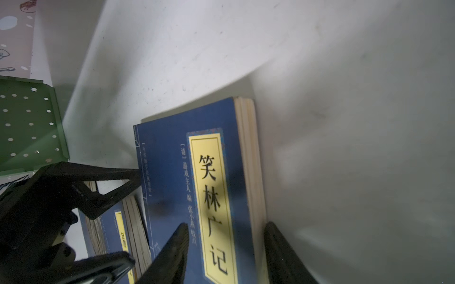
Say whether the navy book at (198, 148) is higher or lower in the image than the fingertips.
higher
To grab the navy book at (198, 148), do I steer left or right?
left
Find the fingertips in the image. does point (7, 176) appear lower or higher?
higher
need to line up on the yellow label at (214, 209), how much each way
0.006 m to the left, then 0.010 m up
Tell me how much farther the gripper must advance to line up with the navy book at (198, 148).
roughly 0.024 m
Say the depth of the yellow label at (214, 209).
roughly 0.095 m
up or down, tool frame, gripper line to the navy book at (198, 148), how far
0.039 m up
